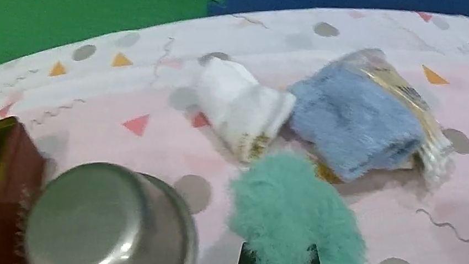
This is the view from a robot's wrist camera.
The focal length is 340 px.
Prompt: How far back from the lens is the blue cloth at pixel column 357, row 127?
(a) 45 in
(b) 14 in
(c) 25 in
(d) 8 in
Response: d

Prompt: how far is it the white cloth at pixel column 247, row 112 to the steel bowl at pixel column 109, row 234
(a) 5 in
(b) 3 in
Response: a

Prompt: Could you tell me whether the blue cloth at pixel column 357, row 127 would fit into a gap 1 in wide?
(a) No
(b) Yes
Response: a

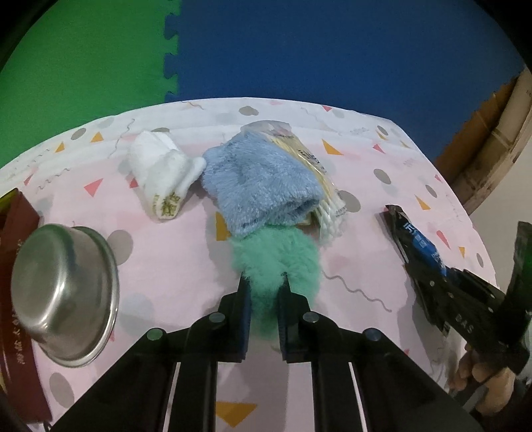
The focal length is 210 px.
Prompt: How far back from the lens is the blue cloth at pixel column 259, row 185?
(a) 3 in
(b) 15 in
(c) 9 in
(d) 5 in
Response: d

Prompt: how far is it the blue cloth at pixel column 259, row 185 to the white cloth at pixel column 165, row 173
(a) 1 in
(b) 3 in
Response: b

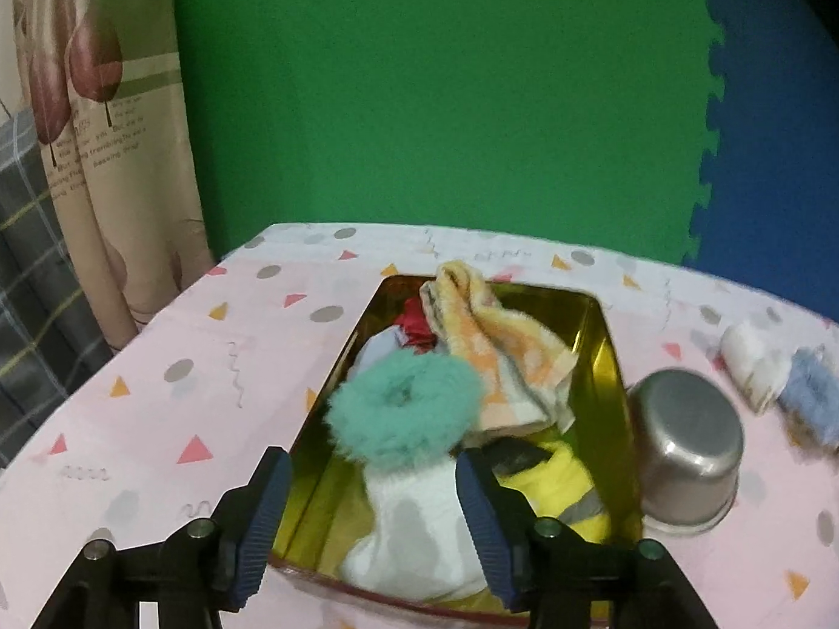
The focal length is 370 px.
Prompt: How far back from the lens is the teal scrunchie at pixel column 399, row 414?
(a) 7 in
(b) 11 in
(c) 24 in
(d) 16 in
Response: a

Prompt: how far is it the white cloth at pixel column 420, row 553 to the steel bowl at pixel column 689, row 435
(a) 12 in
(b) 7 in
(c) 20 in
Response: b

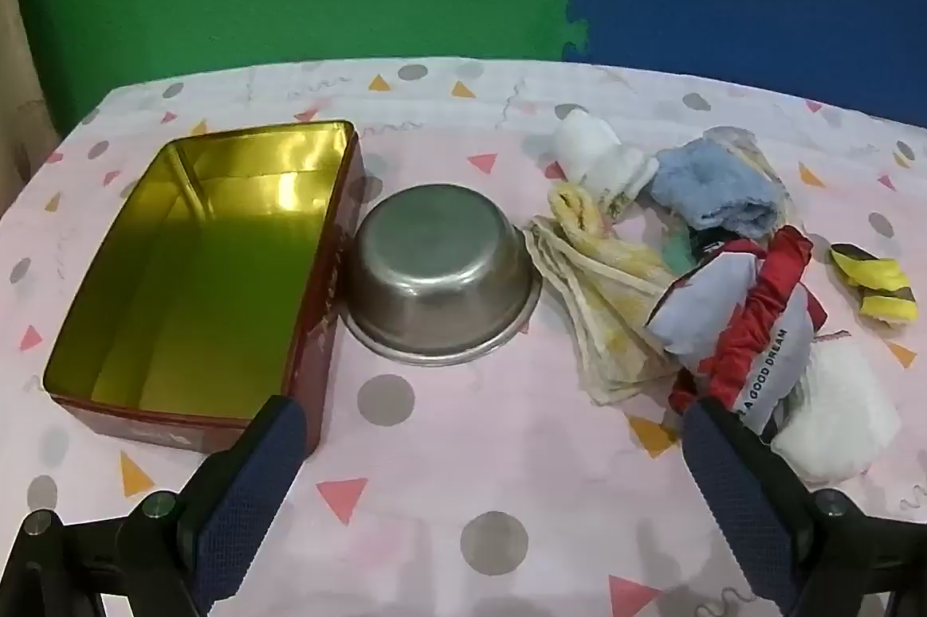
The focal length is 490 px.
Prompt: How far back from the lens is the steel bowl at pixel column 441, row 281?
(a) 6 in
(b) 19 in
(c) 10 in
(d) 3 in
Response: c

